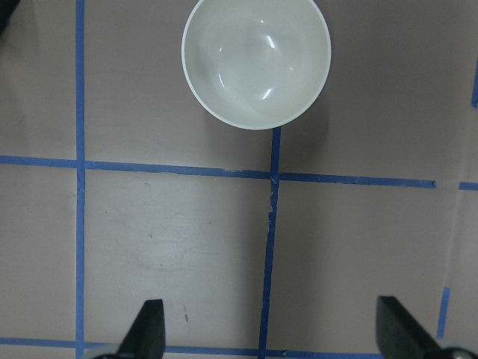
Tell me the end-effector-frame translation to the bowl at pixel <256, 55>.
4 mm right / 177 mm up / 275 mm forward
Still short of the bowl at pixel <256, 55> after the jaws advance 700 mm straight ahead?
No
